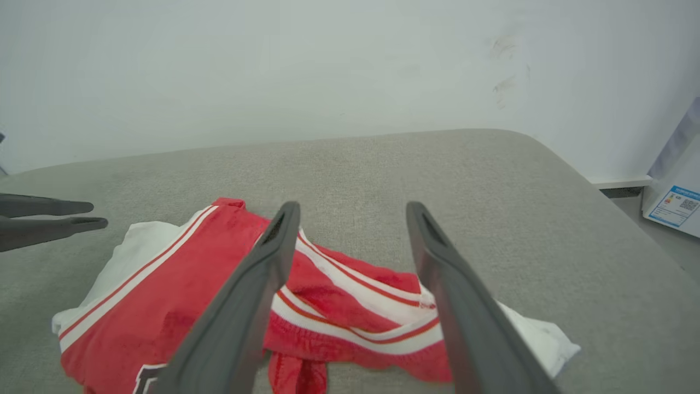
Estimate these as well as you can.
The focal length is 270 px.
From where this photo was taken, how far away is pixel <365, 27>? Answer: 535 millimetres
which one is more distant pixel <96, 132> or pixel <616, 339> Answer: Pixel <96, 132>
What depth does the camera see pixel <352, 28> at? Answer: 536 millimetres
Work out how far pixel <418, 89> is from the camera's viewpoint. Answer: 606 millimetres
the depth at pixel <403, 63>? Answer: 574 millimetres
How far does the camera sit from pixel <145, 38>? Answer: 538 millimetres
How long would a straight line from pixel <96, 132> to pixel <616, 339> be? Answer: 1018 millimetres
